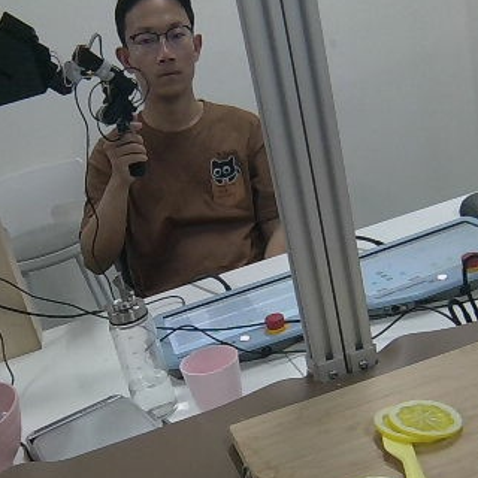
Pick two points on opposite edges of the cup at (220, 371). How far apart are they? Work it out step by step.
Actual size ≈ 6.8 cm
Opposite edges: (188, 386), (239, 364)
Size in pixels = √((239 − 188)² + (386 − 364)²) = 56 px
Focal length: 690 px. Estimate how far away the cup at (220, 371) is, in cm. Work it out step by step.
Depth = focal length × actual size ÷ size in pixels = 690 × 6.8 ÷ 56 = 83.8 cm
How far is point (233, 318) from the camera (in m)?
1.109
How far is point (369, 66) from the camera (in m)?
2.552
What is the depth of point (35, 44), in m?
1.120
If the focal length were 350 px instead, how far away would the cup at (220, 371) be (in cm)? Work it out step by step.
Depth = focal length × actual size ÷ size in pixels = 350 × 6.8 ÷ 56 = 42.5 cm
